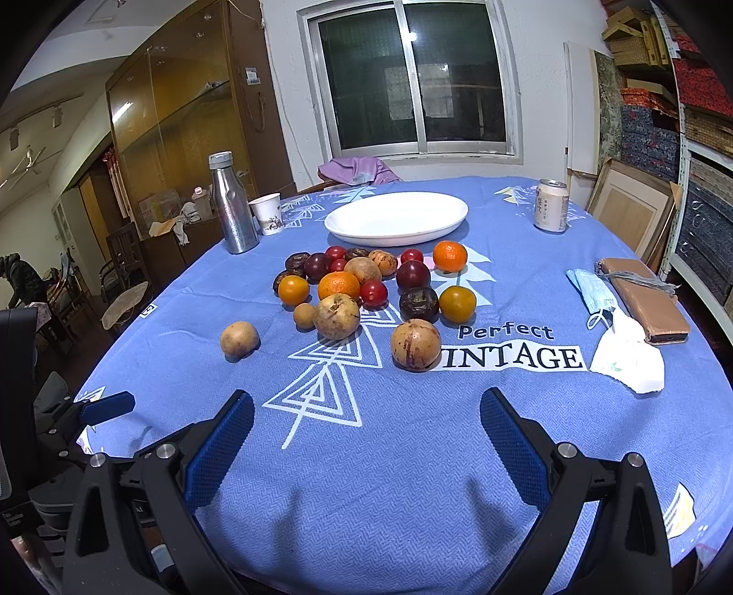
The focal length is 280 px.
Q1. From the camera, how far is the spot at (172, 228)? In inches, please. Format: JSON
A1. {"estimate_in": 51.7}

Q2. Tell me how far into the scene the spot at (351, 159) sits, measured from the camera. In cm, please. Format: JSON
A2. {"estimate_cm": 127.9}

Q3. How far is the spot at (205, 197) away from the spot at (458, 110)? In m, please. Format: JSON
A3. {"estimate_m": 1.521}

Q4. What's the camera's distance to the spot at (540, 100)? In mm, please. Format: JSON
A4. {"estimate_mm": 989}

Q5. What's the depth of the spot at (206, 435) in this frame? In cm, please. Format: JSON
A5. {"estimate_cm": 7.3}

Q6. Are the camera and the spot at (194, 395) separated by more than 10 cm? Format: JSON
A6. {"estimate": true}

